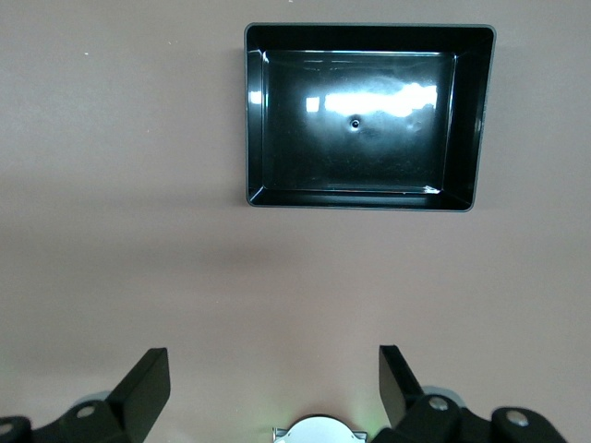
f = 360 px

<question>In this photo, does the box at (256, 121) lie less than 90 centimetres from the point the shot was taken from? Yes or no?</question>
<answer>yes</answer>
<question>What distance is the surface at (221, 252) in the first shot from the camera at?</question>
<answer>The camera is 63.7 centimetres from the surface at (221, 252) in the first shot.</answer>
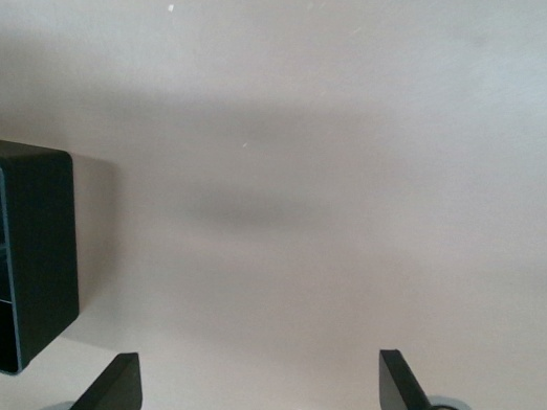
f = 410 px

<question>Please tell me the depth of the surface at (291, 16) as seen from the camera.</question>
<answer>Depth: 37.3 centimetres.</answer>
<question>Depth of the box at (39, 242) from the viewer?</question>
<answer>Approximately 43.8 centimetres.</answer>
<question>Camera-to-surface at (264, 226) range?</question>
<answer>Somewhere near 43.4 centimetres.</answer>
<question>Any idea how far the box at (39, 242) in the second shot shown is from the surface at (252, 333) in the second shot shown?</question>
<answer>It's about 25.3 centimetres.</answer>
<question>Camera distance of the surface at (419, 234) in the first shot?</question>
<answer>Around 61.2 centimetres.</answer>
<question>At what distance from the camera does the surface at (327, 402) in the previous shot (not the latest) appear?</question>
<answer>The camera is 69.9 centimetres from the surface at (327, 402) in the previous shot (not the latest).</answer>
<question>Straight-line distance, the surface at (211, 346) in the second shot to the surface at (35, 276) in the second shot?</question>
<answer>Around 21.1 centimetres, point to point.</answer>
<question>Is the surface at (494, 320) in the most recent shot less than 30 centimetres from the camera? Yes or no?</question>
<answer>no</answer>
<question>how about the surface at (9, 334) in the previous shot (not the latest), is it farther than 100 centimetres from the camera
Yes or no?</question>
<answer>no</answer>
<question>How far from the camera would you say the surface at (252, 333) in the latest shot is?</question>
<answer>About 47.3 centimetres.</answer>
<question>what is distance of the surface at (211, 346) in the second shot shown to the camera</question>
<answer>The camera is 49.4 centimetres from the surface at (211, 346) in the second shot shown.</answer>
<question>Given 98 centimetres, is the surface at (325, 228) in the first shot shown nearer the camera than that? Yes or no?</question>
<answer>yes</answer>
